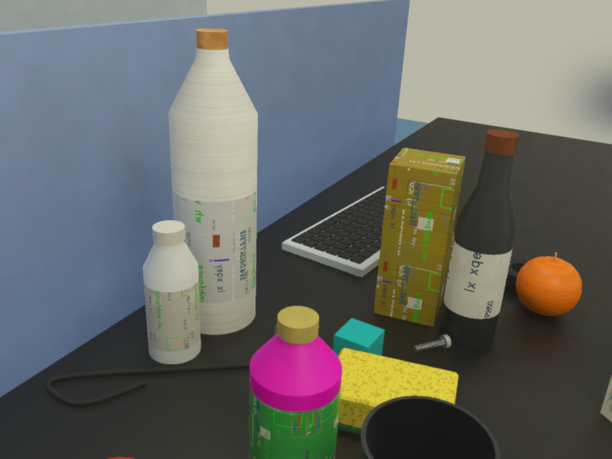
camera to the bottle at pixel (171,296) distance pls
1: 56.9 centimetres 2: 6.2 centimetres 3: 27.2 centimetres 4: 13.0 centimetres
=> 1: 56.9 centimetres
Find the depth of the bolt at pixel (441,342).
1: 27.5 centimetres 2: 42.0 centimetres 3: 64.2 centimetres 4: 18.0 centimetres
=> 3: 64.2 centimetres
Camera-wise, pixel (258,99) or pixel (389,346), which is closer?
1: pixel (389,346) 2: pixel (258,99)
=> 1: pixel (389,346)
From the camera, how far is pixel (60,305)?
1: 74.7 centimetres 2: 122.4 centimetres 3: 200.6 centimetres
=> 1: 74.7 centimetres
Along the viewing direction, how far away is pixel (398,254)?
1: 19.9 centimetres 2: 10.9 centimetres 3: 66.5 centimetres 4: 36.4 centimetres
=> 3: 66.5 centimetres
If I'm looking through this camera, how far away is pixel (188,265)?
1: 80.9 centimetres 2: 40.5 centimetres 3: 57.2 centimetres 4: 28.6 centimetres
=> 3: 57.2 centimetres
